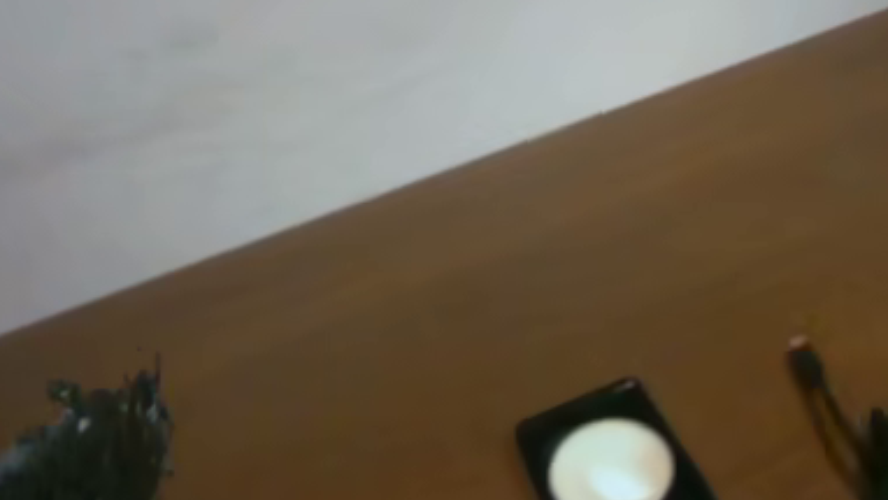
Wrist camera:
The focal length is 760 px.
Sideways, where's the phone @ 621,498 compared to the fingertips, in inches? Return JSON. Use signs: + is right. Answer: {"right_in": 1.6}
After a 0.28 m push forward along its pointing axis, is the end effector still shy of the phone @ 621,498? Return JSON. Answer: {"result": false}
